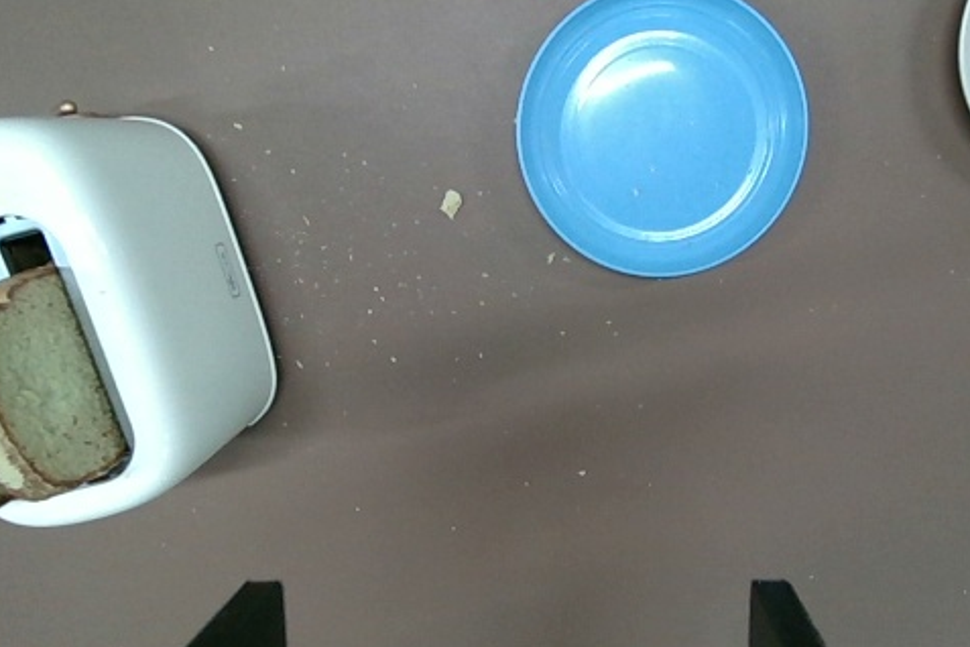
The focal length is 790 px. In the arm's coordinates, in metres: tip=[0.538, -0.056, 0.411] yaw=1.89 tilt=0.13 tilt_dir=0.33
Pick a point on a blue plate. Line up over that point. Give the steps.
Blue plate: pixel (665, 102)
Spot straight below the gripper: (554, 258)
Offset right in the picture ≈ 0.079 m
Offset up in the picture ≈ 0.110 m
Picture right, in the arm's axes = (cos(yaw), sin(yaw)) = (cos(1.89), sin(1.89)) = (-0.314, 0.949)
Picture up, in the arm's axes = (-sin(yaw), cos(yaw)) = (-0.949, -0.314)
Move = offset right * picture right + offset up * picture up = 0.079 * (-0.314, 0.949) + 0.110 * (-0.949, -0.314) = (-0.129, 0.040) m
Goal = tip + move = (0.538, -0.056) + (-0.129, 0.040) = (0.409, -0.016) m
Distance to move = sqrt((-0.129)^2 + 0.040^2) = 0.135 m
Lined up before the move (within 0.02 m)? 0.135 >= 0.02, so no
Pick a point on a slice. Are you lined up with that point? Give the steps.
Slice: pixel (23, 383)
Spot straight below the gripper: (554, 258)
Offset right in the picture ≈ -0.251 m
Offset up in the picture ≈ -0.019 m
Picture right, in the arm's axes = (cos(yaw), sin(yaw)) = (cos(1.89), sin(1.89)) = (-0.314, 0.949)
Picture up, in the arm's axes = (-sin(yaw), cos(yaw)) = (-0.949, -0.314)
Move = offset right * picture right + offset up * picture up = -0.251 * (-0.314, 0.949) + (-0.019) * (-0.949, -0.314) = (0.097, -0.232) m
Goal = tip + move = (0.538, -0.056) + (0.097, -0.232) = (0.635, -0.288) m
Distance to move = sqrt(0.097^2 + (-0.232)^2) = 0.251 m
Lined up (within 0.02 m)? 0.251 >= 0.02, so no
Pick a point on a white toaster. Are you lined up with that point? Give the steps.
White toaster: pixel (112, 198)
Spot straight below the gripper: (554, 258)
Offset right in the picture ≈ -0.235 m
Offset up in the picture ≈ 0.062 m
Picture right, in the arm's axes = (cos(yaw), sin(yaw)) = (cos(1.89), sin(1.89)) = (-0.314, 0.949)
Picture up, in the arm's axes = (-sin(yaw), cos(yaw)) = (-0.949, -0.314)
Move = offset right * picture right + offset up * picture up = -0.235 * (-0.314, 0.949) + 0.062 * (-0.949, -0.314) = (0.015, -0.242) m
Goal = tip + move = (0.538, -0.056) + (0.015, -0.242) = (0.553, -0.298) m
Distance to move = sqrt(0.015^2 + (-0.242)^2) = 0.242 m
Lined up (within 0.02 m)? 0.242 >= 0.02, so no
